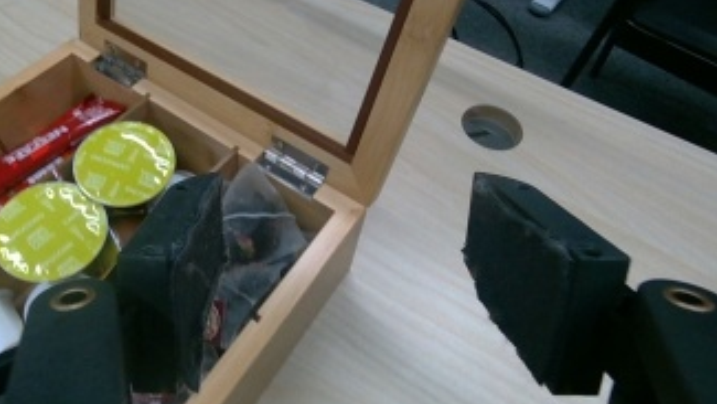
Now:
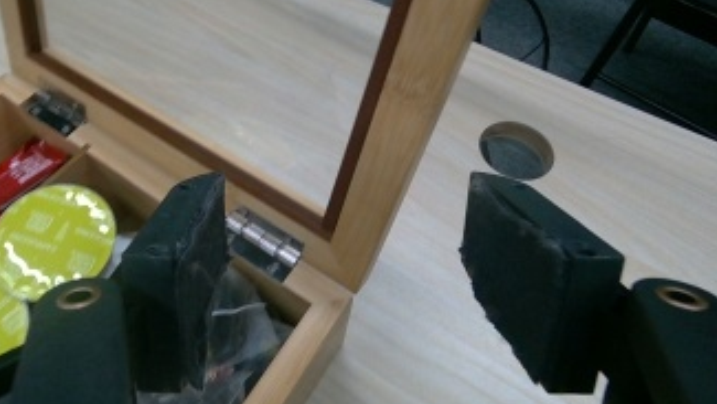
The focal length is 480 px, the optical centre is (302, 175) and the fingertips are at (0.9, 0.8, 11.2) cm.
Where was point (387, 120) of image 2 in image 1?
[401, 59]
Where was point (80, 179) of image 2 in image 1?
[144, 119]
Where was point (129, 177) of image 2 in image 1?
[183, 118]
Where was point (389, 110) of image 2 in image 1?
[404, 51]
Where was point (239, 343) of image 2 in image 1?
[274, 246]
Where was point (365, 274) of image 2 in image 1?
[376, 190]
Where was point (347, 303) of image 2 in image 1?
[362, 214]
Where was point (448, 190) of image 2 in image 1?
[435, 155]
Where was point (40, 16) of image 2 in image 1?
out of view
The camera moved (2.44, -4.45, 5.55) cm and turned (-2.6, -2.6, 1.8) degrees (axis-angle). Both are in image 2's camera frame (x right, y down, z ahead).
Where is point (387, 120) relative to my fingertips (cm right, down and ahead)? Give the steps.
Same point in image 1: (401, 59)
Lens distortion: small
With the camera's turn undone = (401, 59) rotated by (2.6, 2.6, -1.8) degrees = (421, 31)
Parallax in y = 31 - 120 = -89 px
Pixels from centre = 31 - 175 = -144 px
Depth = (focal length * move down - pixels from centre * move ahead) / parallax = (480 * (-4.45) - (-144) * 5.55) / (-89) = (-2136 - (-799.2)) / (-89) = -1336.8 / (-89) = 15.0 cm
Right of the camera = (x - centre x) * depth / focal length = (387 - 302) * 15.0 / 480 = 2.7 cm
Down from the camera = (y - centre y) * depth / focal length = (120 - 175) * 15.0 / 480 = -1.7 cm
Offset = (right, down, depth) - fingertips = (2.7, -1.7, 15.0) - (0.9, 0.8, 11.2) = (1.8, -2.5, 3.8) cm
Between the fingers? no
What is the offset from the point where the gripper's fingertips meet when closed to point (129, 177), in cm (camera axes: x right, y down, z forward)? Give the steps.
Same point in image 1: (183, 118)
Lens distortion: small
With the camera's turn undone = (183, 118) rotated by (2.6, 2.6, -1.8) degrees = (203, 100)
Parallax in y = 100 - 177 = -77 px
Pixels from centre = 100 - 175 = -75 px
Depth = (focal length * move down - pixels from centre * move ahead) / parallax = (480 * (-4.45) - (-75) * 5.55) / (-77) = (-2136 - (-416.25)) / (-77) = -1719.75 / (-77) = 22.3 cm
Right of the camera = (x - centre x) * depth / focal length = (129 - 302) * 22.3 / 480 = -8.0 cm
Down from the camera = (y - centre y) * depth / focal length = (177 - 175) * 22.3 / 480 = 0.1 cm
Offset = (right, down, depth) - fingertips = (-8.0, 0.1, 22.3) - (0.9, 0.8, 11.2) = (-8.9, -0.7, 11.1) cm
Between the fingers? no
